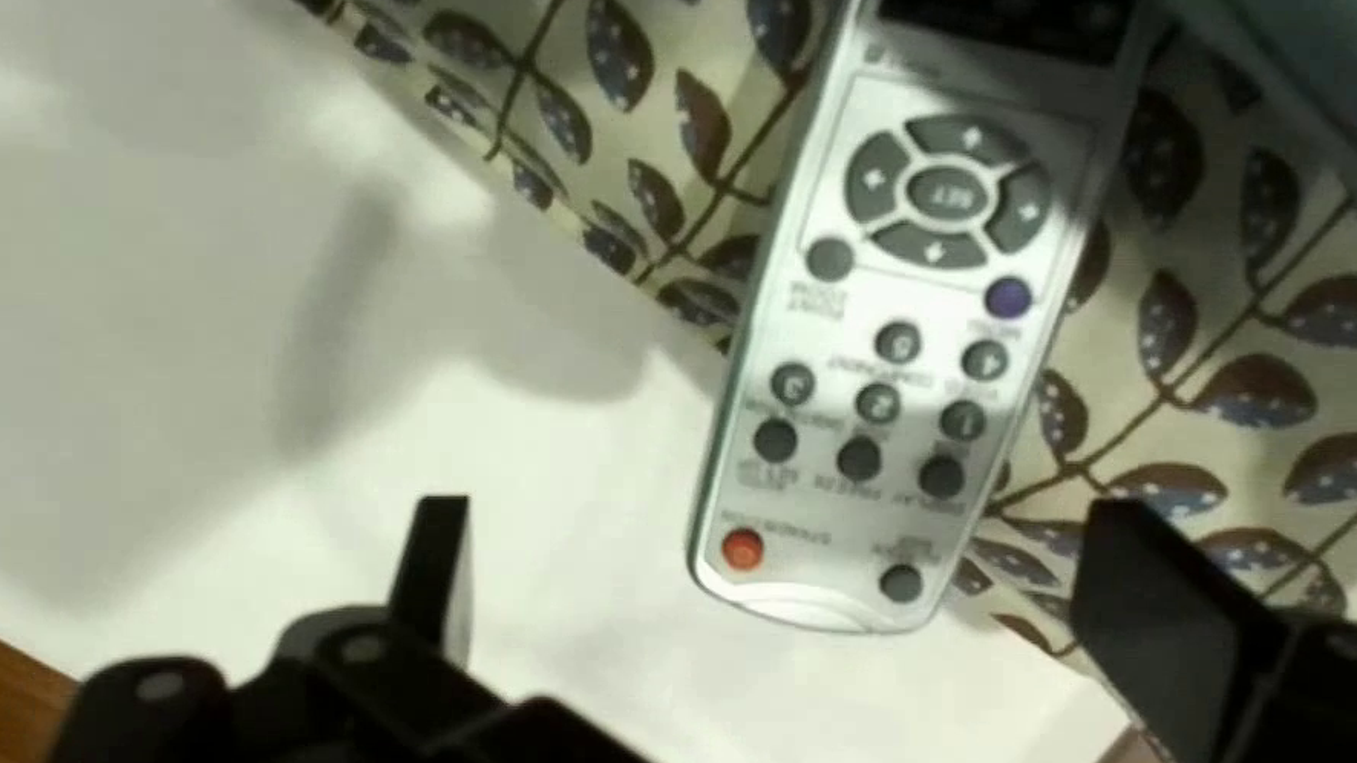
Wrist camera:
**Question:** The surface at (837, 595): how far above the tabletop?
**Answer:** 5.5in.

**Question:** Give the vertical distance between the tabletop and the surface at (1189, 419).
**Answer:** 5.3in.

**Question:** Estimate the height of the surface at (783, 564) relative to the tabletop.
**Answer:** 5.5in.

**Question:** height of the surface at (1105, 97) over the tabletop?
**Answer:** 5.8in.

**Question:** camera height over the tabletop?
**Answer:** 12.3in.

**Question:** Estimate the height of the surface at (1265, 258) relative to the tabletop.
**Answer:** 5.4in.

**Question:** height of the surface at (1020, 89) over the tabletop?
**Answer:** 5.7in.

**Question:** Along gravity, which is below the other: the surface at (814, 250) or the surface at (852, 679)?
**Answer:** The surface at (852, 679).

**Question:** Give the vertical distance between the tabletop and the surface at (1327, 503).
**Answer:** 5.4in.

